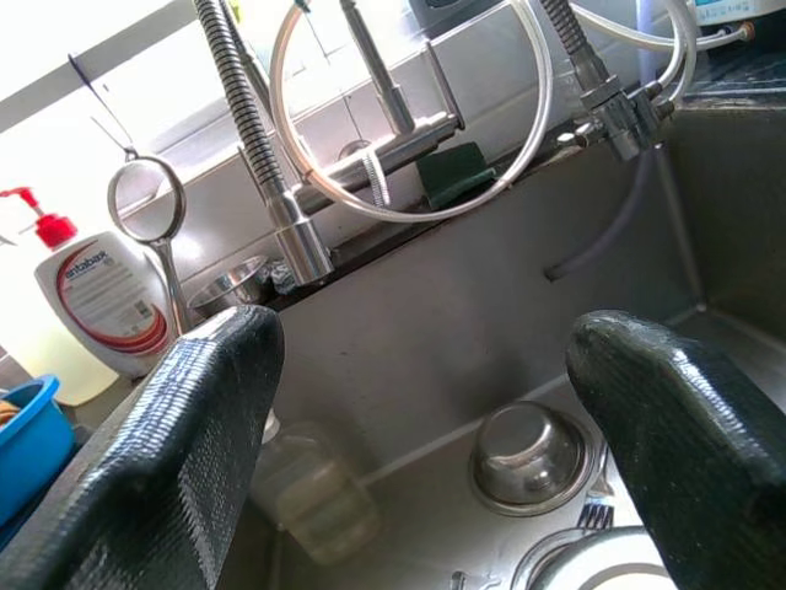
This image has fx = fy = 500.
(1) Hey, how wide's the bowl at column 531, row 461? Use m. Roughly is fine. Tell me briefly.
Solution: Around 0.11 m across.
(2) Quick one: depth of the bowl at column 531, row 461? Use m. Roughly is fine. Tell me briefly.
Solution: Somewhere near 0.44 m.
